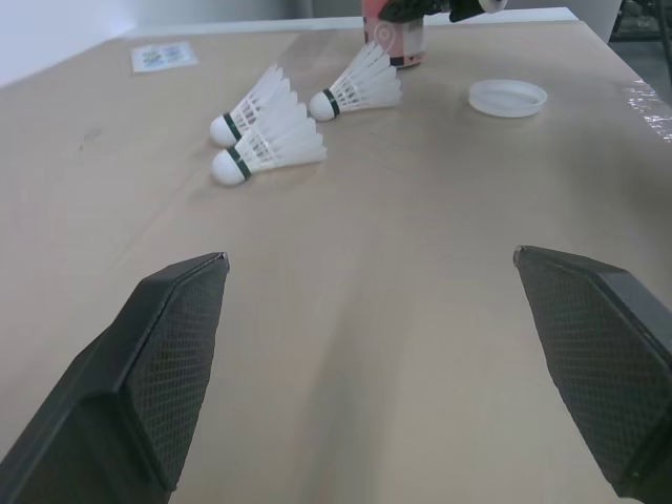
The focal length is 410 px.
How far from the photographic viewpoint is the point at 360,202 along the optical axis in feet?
0.90

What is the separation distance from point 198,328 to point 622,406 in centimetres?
7.4

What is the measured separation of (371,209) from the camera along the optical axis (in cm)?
26.8

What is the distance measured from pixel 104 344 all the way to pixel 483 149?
0.31m

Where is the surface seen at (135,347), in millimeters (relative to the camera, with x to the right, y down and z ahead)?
(-31, 15, 61)

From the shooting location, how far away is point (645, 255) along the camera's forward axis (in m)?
0.21

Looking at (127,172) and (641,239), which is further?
(127,172)

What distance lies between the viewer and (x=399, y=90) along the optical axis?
1.247ft

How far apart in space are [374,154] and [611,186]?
6.41 inches

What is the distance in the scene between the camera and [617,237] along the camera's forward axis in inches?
8.97

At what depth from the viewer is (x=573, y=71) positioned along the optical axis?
434mm

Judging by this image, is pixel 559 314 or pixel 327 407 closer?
pixel 559 314

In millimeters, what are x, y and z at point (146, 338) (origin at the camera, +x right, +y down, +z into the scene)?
(-30, 14, 62)

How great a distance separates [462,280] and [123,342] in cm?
17.8

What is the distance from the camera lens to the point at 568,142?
12.47 inches

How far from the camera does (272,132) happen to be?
30.0cm

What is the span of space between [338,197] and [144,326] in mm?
225

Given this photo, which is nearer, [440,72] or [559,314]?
[559,314]

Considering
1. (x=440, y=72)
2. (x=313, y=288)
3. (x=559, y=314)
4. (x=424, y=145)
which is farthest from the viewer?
(x=440, y=72)

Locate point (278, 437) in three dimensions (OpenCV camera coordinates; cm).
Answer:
(-2.4, 7.2, 15.5)

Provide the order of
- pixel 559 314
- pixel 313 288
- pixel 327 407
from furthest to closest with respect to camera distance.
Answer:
pixel 313 288 → pixel 327 407 → pixel 559 314

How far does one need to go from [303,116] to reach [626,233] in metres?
0.22

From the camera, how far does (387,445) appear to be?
0.495 ft
